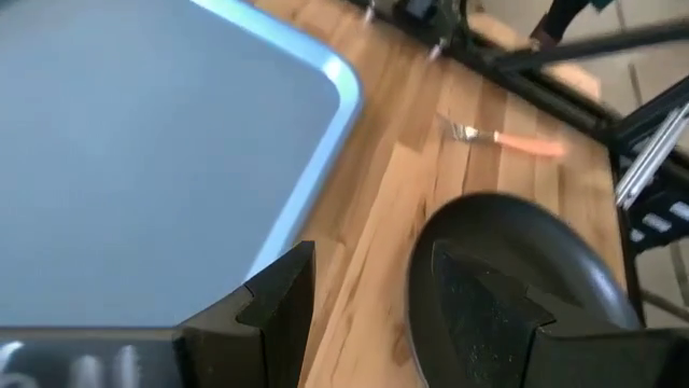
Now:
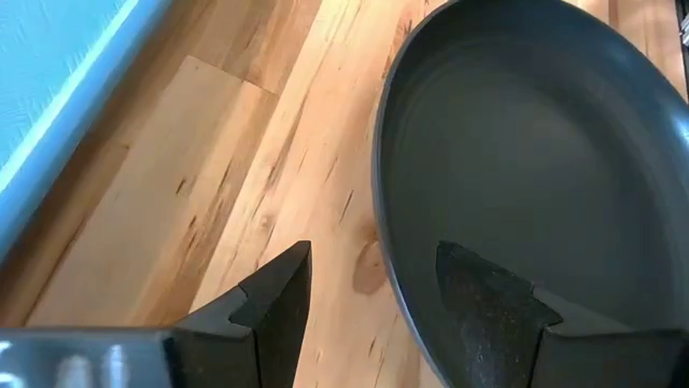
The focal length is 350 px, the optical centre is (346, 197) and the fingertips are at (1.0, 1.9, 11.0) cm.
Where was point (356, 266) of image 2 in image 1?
[393, 348]
